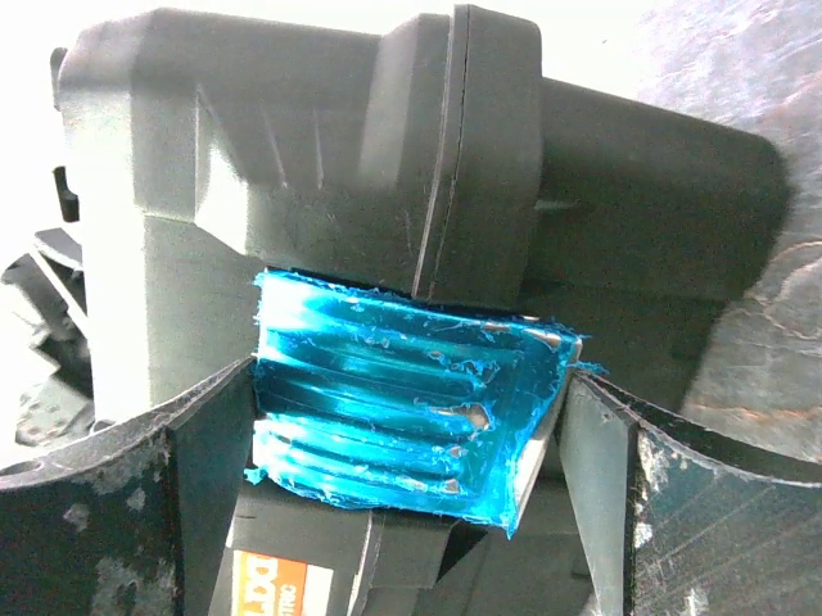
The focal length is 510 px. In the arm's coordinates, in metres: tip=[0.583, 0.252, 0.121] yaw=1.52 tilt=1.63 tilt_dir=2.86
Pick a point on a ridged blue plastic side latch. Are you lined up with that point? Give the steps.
Ridged blue plastic side latch: pixel (398, 403)
Going straight down, the gripper lands at: (716, 423)
Gap right in the image ≈ 0.004 m
Gap up in the image ≈ -0.017 m (as if seen from straight overhead; perspective puts the point's pixel above the landing spot)
Image right, in the arm's axes = (cos(yaw), sin(yaw)) = (cos(1.52), sin(1.52)) = (0.051, 0.999)
Image up, in the arm's axes = (-sin(yaw), cos(yaw)) = (-0.999, 0.051)
Move = gap right · image right + gap up · image up = 0.004 · (0.051, 0.999) + (-0.017) · (-0.999, 0.051) = (0.017, 0.003) m
Goal = tip + move = (0.583, 0.252) + (0.017, 0.003) = (0.600, 0.255) m
Length of the move = √(0.017² + 0.003²) = 0.017 m
Lined up (within 0.02 m)? 0.017 < 0.02, so yes
